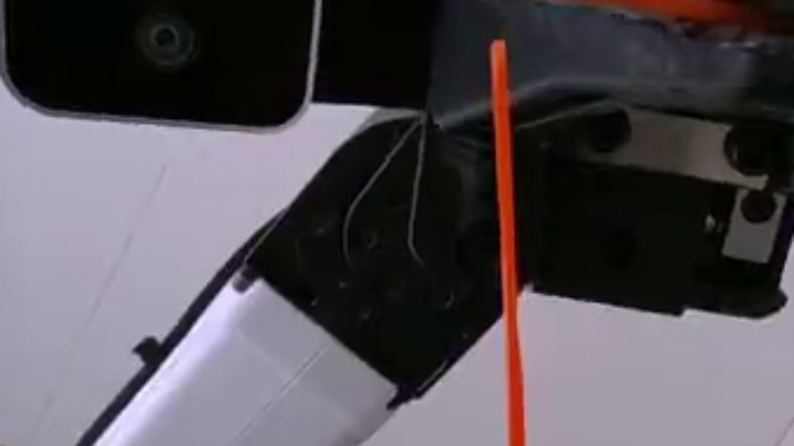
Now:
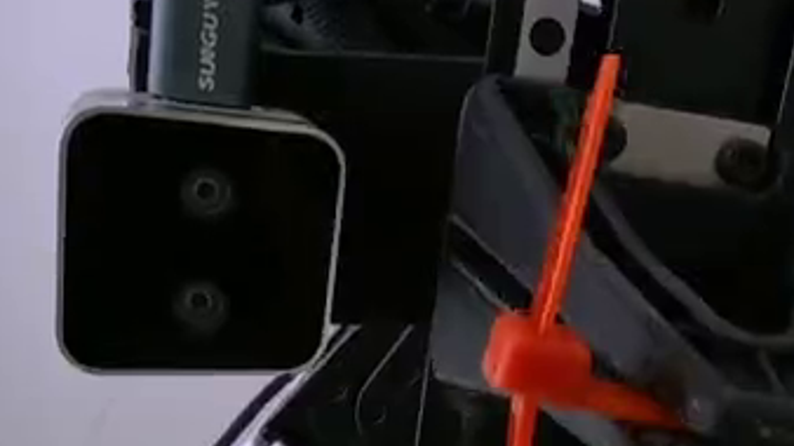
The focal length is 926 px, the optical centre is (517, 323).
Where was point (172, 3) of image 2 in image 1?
moved
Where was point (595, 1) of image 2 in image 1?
out of view
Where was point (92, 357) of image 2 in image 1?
moved
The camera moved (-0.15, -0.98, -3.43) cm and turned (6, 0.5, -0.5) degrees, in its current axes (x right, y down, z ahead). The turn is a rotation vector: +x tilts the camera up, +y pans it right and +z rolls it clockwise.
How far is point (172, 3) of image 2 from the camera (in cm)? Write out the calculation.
In image 1: it moved, so can't triangulate
Estimated depth: about 13.9 cm
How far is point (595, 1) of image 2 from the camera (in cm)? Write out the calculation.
In image 1: out of view, so can't triangulate
Estimated depth: about 14.9 cm
